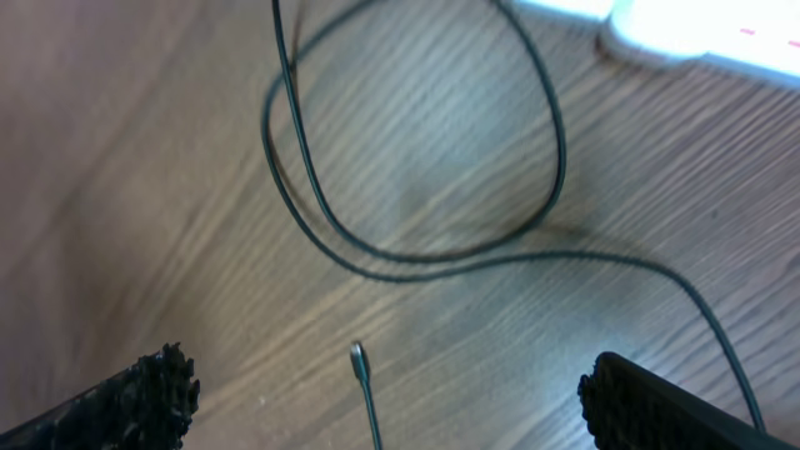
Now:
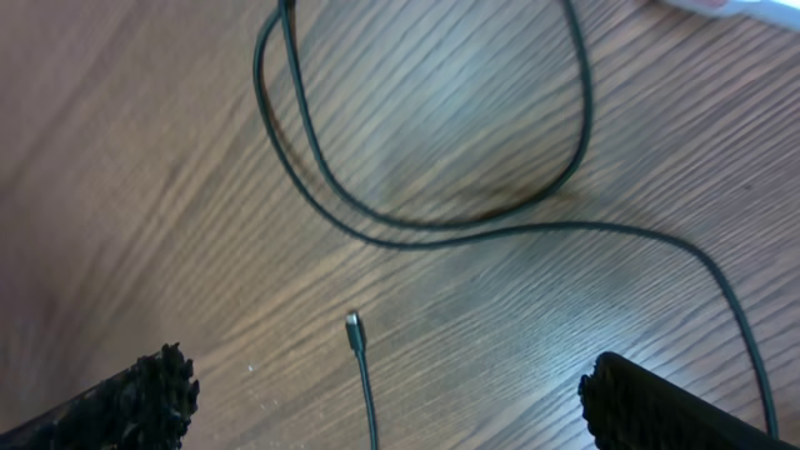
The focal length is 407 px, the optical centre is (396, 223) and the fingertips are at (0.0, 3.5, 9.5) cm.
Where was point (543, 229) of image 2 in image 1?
[528, 259]
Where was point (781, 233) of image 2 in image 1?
[750, 255]
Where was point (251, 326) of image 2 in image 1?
[263, 360]
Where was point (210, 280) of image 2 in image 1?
[224, 317]
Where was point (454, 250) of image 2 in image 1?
[448, 281]
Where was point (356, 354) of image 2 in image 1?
[361, 383]
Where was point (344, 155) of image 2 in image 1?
[344, 197]
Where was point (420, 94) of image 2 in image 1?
[410, 141]
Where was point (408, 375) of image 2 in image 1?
[410, 402]
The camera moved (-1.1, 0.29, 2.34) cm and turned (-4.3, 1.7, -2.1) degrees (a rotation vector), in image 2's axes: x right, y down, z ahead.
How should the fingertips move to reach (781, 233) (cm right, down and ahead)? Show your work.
In image 1: (750, 255)
Lens distortion: small
Without the rotation = (750, 255) rotated by (4.3, -1.7, 2.1) degrees = (727, 236)
Disparity in x = 727 - 781 = -54 px
Pixels from centre = 727 - 396 = 331 px
Depth = (focal length * move right - pixels from centre * move ahead) / disparity = (407 * (-1.1) - 331 * 2.34) / (-54) = (-447.7 - 774.54) / (-54) = -1222.24 / (-54) = 22.6 cm
Right of the camera ~ 21.7 cm
Down from the camera ~ 0.6 cm
Offset = (right, down, depth) - fingertips = (21.7, 0.6, 22.6) - (0.0, 3.5, 9.5) = (21.7, -2.9, 13.1) cm
Between the fingers? no
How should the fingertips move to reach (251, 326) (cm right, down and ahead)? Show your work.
In image 1: (263, 360)
Lens distortion: small
Without the rotation = (263, 360) rotated by (4.3, -1.7, 2.1) degrees = (248, 323)
Disparity in x = 248 - 251 = -3 px, too small to triangulate
Depth by eye ~ 31.0 cm
Right of the camera = (x - centre x) * depth / focal length = (251 - 396) * 31.0 / 407 = -11.0 cm
Down from the camera = (y - centre y) * depth / focal length = (326 - 223) * 31.0 / 407 = 7.8 cm
Offset = (right, down, depth) - fingertips = (-11.0, 7.8, 31.0) - (0.0, 3.5, 9.5) = (-11.0, 4.3, 21.5) cm
Between the fingers? no
